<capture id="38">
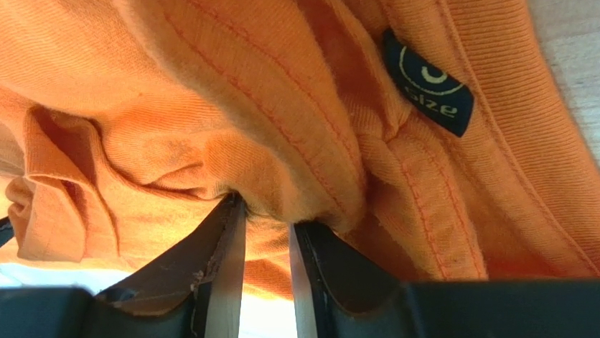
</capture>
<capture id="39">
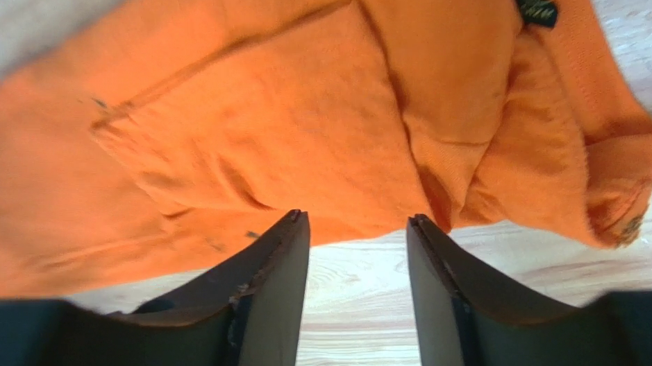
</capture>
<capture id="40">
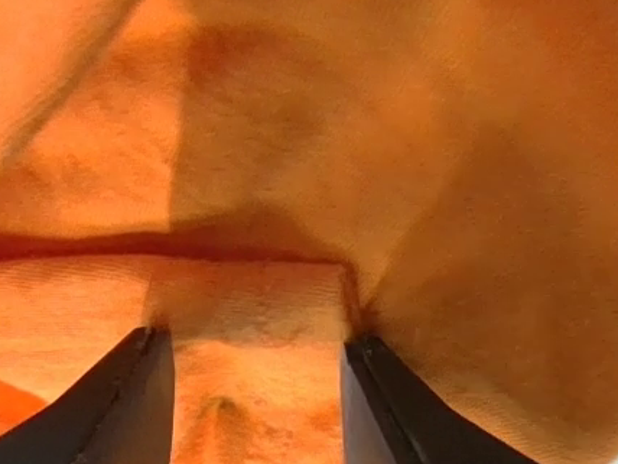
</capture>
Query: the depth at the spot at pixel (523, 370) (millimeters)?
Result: Close to 124mm.
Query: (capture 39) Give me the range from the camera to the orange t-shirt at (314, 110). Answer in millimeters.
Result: Maybe 194mm.
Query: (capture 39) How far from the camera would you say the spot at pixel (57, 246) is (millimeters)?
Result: Depth: 371mm.
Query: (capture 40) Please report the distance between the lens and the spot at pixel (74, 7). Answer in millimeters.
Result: Maybe 115mm.
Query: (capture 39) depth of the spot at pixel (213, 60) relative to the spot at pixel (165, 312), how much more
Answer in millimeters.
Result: It's 130mm farther away.
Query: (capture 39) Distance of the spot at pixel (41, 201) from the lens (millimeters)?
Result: 339mm from the camera.
